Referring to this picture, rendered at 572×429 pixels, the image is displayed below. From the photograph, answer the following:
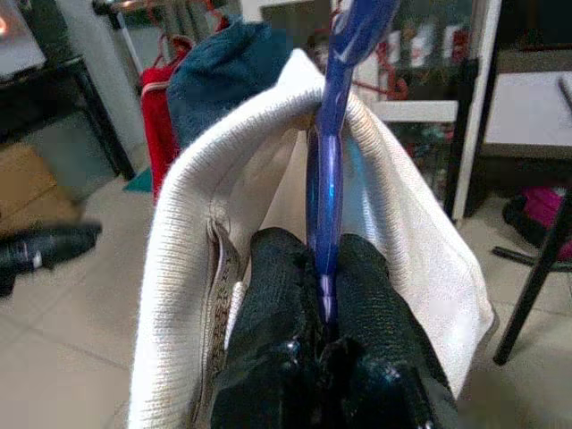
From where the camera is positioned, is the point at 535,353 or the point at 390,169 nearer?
the point at 390,169

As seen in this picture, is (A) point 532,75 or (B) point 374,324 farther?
(A) point 532,75

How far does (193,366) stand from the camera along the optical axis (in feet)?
0.262

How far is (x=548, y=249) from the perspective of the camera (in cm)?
67.2

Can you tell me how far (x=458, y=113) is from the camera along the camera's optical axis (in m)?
0.659

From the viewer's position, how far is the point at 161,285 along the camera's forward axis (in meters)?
0.078

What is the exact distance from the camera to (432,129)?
1.114 meters

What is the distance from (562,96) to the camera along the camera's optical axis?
0.895m

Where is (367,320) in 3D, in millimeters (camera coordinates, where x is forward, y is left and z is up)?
(63, -15, -19)

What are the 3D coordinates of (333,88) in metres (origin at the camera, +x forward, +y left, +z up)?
(0.074, -0.010, 0.025)

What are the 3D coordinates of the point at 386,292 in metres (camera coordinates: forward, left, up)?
(0.070, -0.020, -0.016)

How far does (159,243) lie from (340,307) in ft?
0.135

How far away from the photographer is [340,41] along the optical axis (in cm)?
6.7

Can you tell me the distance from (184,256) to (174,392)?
0.028m

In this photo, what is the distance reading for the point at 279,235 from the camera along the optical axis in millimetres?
92

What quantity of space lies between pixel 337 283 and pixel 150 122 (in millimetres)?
725

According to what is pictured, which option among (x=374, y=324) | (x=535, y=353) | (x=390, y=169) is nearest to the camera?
(x=374, y=324)

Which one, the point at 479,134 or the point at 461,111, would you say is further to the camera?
the point at 479,134

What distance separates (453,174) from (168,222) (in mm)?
749

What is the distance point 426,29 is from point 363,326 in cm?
113.3

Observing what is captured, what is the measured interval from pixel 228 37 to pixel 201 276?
0.692 m

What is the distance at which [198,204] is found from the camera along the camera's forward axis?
0.084m

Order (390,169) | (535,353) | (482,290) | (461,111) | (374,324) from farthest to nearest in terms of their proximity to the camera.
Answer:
(535,353) → (461,111) → (482,290) → (390,169) → (374,324)
